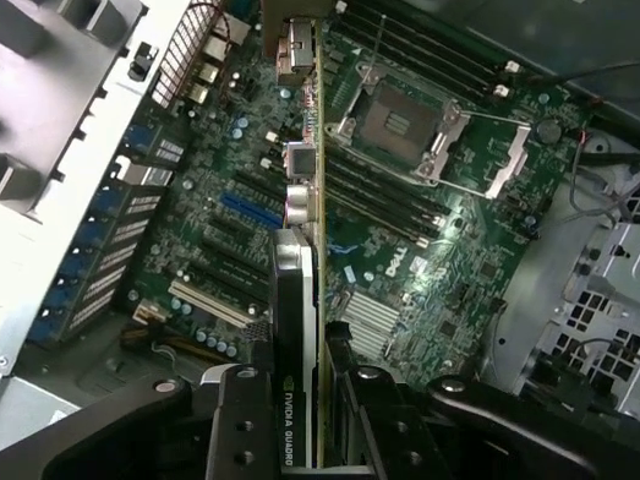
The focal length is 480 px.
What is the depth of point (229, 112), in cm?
39.1
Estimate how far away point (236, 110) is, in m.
0.392
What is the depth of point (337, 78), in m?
0.392
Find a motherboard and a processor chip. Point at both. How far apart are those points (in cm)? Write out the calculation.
Motherboard: pixel (448, 156), depth ≈ 38.2 cm
Processor chip: pixel (399, 125), depth ≈ 39.2 cm
Offset in the image plane ≈ 4.4 cm
Depth offset = 39.2 − 38.2 = 1.0 cm
Total distance = √(offset in the image plane² + depth offset²) = √(4.4² + 1.0²) = 4.5 cm
